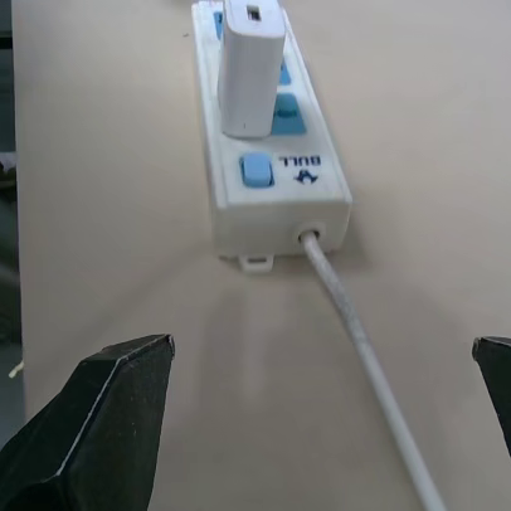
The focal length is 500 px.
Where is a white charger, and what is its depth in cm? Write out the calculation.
Pixel: (254, 25)
Endpoints: (220, 66), (279, 70)
Size in the image = √((279 - 220)² + (70 - 66)²) = 59 px
Physical size ≈ 2.4 cm
Depth = focal length × physical size / size in the image = 500 × 2.4 / 59 = 20.3 cm
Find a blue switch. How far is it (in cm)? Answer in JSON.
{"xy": [257, 164], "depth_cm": 20.8}
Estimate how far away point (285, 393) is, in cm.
19.3
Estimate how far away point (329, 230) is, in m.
0.221
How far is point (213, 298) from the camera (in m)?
0.217
